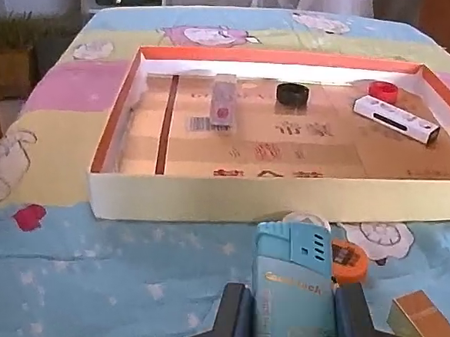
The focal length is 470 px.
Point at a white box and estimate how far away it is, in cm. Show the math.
Position in the image: (397, 123)
Edge pixels: (354, 100), (436, 137)
Apparent size = √((436 − 354)² + (137 − 100)²) = 90 px
Real size ≈ 8.2 cm
Distance from the camera = focal length × real size ÷ apparent size = 470 × 8.2 ÷ 90 = 42.8 cm
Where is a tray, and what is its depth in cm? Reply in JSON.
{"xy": [301, 205], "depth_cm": 28.5}
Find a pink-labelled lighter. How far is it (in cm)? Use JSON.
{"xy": [224, 105], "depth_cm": 36.3}
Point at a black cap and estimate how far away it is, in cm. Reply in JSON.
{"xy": [291, 94], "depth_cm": 42.4}
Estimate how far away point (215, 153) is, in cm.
34.0
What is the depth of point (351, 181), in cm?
28.1
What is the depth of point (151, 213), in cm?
27.1
